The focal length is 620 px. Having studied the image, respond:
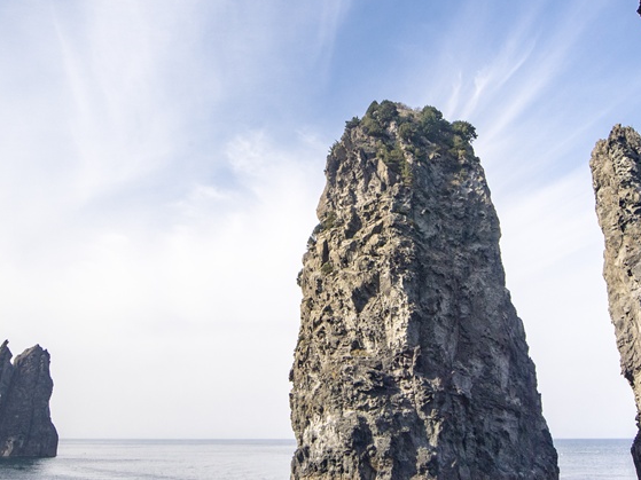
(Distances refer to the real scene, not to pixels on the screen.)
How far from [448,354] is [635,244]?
1057 inches

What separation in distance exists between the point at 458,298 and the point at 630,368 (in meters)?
22.4

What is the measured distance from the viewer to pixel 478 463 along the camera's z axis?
69.1m

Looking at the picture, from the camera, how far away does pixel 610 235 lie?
80605 millimetres

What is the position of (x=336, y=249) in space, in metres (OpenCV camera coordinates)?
(2.01, 0.89, 80.21)

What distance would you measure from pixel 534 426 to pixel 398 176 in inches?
1359

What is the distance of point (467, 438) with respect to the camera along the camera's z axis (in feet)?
228

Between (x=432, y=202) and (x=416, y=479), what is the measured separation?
32675mm

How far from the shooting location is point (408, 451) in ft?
222

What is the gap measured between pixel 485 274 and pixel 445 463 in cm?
2368

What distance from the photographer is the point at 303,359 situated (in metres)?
80.9

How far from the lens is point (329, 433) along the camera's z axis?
72.4m

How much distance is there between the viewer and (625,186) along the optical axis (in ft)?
256

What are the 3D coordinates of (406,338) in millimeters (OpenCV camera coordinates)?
(9319, 10473, 68910)

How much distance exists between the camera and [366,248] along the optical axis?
7596cm

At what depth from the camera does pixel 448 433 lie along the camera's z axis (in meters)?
68.0

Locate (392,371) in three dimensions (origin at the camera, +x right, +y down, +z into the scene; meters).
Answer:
(7.88, 14.21, 69.70)

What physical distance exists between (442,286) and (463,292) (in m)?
3.61
